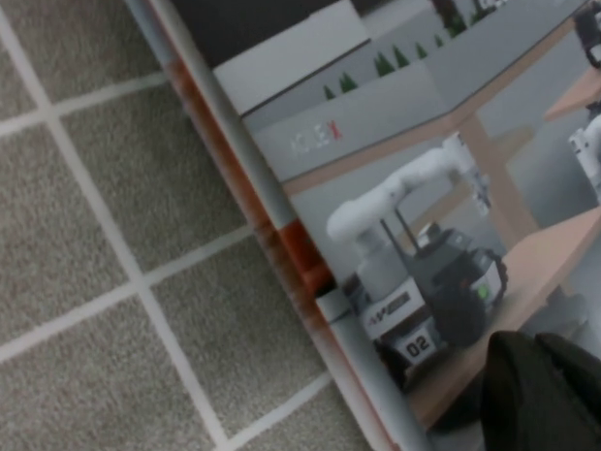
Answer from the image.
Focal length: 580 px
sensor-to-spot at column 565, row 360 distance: 10 cm
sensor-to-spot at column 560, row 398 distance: 9 cm
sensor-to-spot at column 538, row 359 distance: 10 cm
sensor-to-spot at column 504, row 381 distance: 10 cm
